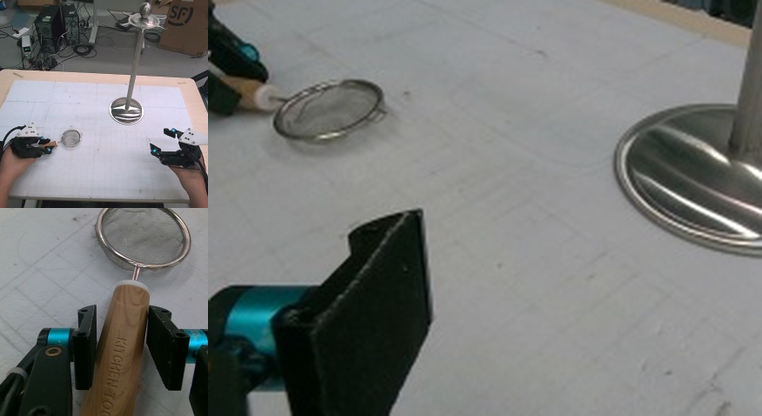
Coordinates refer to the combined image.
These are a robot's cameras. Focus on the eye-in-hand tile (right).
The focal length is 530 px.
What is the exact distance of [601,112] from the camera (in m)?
0.361

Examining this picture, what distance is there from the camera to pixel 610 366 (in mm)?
207

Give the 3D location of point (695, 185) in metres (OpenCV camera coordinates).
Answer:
(0.117, -0.013, 0.279)

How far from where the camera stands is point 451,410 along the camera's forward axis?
0.668 ft

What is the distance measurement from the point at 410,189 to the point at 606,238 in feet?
0.389

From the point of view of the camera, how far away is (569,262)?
25.4 cm

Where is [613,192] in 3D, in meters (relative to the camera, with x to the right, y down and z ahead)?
(0.073, -0.009, 0.292)

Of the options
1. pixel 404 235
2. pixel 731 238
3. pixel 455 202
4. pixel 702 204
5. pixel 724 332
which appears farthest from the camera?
pixel 455 202

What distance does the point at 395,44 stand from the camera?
1.578 ft

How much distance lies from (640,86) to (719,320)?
21.9 cm

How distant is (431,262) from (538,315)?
0.208ft

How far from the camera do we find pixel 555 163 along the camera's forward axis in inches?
12.58

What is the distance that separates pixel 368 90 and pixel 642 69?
20.7 cm

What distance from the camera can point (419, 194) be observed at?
310 mm

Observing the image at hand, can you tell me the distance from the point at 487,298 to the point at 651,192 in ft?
0.362

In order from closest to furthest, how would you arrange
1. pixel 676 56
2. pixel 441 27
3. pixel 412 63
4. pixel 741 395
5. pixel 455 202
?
pixel 741 395
pixel 455 202
pixel 676 56
pixel 412 63
pixel 441 27

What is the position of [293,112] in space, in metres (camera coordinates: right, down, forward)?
(-0.130, -0.066, 0.391)

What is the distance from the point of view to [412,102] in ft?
1.297

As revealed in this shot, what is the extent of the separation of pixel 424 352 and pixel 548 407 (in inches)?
2.29

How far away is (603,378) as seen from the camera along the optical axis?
0.668 ft

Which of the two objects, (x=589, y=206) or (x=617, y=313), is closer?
(x=617, y=313)

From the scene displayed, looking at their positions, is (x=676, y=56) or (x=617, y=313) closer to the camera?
(x=617, y=313)

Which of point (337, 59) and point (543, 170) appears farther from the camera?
point (337, 59)
